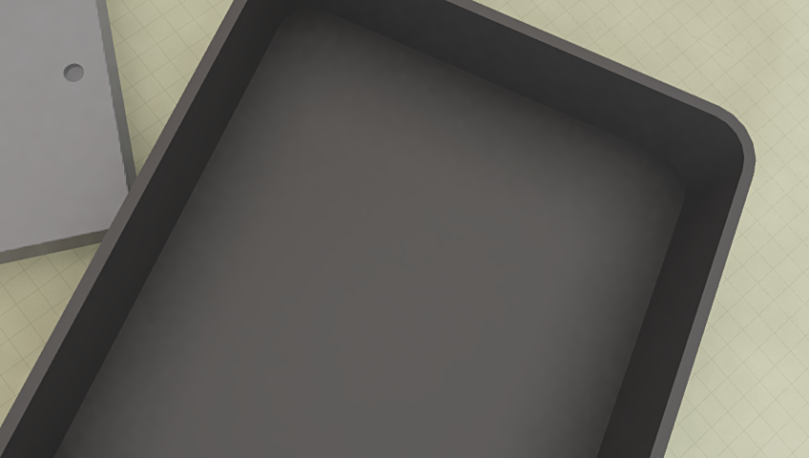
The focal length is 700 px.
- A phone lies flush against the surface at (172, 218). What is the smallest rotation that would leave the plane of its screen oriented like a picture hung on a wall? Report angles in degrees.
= 1
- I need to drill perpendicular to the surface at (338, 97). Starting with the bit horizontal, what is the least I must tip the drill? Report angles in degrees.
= 90
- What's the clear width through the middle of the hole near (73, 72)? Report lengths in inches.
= 0.4
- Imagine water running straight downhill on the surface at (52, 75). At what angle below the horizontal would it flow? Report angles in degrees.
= 0
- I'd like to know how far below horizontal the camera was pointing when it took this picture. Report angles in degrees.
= 77
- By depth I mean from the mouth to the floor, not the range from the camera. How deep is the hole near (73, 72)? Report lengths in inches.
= 0.2
